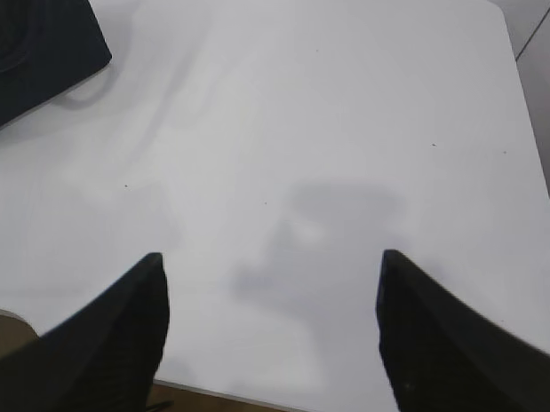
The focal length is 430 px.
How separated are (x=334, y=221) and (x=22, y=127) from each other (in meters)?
0.32

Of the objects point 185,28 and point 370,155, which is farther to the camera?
point 185,28

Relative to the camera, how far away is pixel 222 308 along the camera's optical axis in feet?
1.15

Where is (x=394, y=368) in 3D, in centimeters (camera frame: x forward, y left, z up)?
(10.9, -2.9, -4.0)

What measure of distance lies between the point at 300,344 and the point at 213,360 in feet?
0.22

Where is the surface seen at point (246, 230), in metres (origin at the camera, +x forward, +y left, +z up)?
(0.390, 0.025, -0.022)

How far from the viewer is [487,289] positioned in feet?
1.25

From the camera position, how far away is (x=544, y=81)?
2.399ft

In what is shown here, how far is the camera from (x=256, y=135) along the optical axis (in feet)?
1.49

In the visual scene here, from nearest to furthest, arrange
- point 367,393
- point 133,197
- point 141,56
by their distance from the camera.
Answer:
point 367,393, point 133,197, point 141,56

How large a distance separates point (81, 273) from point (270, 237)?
0.517 feet

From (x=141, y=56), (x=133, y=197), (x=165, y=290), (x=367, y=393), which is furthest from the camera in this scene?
(x=141, y=56)

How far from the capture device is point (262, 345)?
338 millimetres

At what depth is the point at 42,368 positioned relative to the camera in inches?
2.72

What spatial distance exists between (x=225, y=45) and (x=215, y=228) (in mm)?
258

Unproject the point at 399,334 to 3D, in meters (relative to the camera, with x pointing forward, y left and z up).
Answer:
(0.104, -0.029, -0.030)

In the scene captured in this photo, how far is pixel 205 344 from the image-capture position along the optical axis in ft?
1.10

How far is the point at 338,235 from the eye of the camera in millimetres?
396

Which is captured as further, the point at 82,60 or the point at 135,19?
the point at 135,19

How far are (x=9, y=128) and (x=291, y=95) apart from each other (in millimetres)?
290

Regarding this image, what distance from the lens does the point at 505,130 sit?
0.49 m

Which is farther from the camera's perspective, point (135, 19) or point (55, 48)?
point (135, 19)

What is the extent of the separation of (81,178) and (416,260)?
31.3 cm
